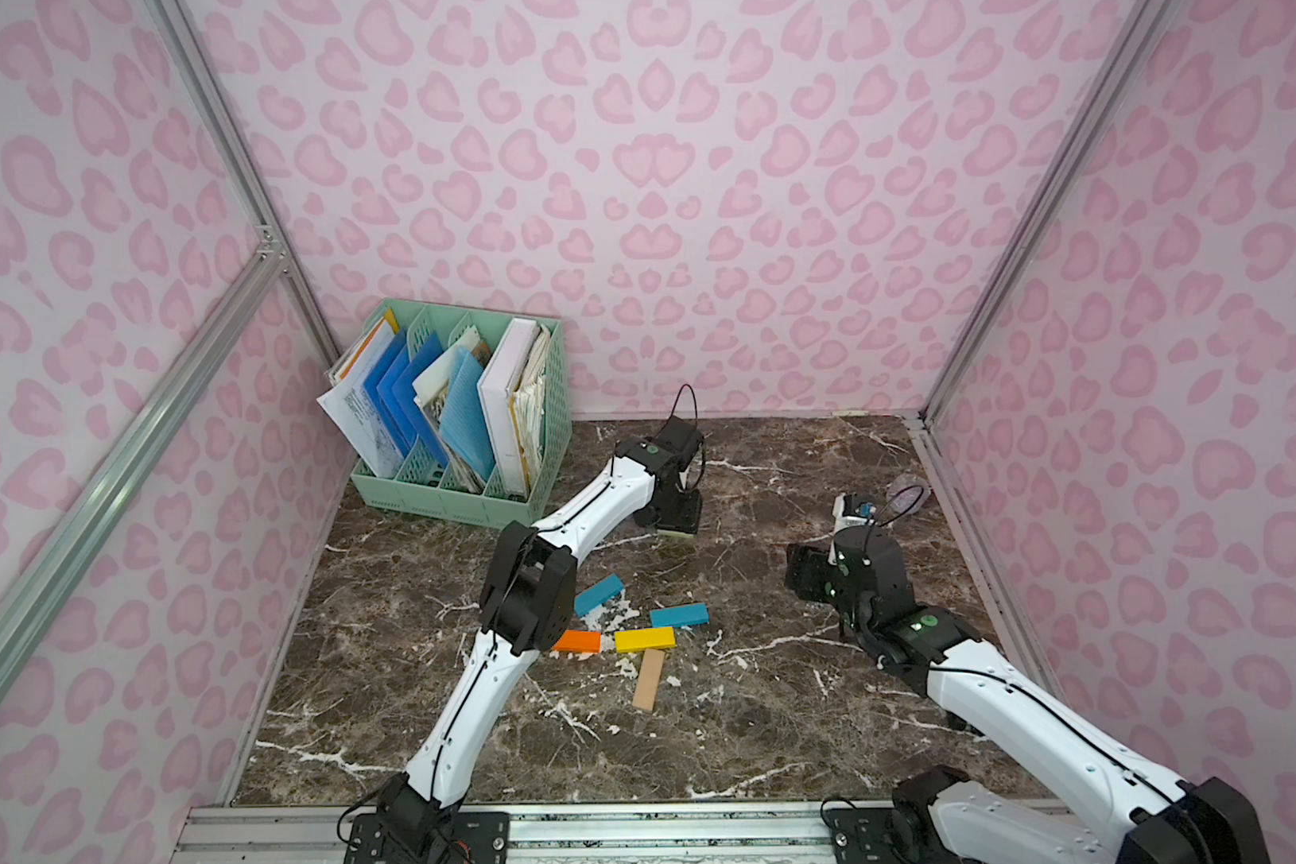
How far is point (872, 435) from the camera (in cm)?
120.5
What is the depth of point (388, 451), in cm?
106.1
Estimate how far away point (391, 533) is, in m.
1.060
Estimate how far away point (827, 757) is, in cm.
81.9
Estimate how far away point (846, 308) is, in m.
1.088
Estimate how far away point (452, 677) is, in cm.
89.5
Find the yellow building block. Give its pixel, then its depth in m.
(661, 637), 0.916 m
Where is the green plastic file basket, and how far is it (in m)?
(455, 412), 0.925 m
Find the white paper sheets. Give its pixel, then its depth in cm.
(343, 398), 93.8 cm
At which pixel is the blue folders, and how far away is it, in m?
(391, 384), 0.981 m
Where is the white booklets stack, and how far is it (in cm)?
(511, 378), 93.8 cm
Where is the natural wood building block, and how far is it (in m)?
(646, 694), 0.870 m
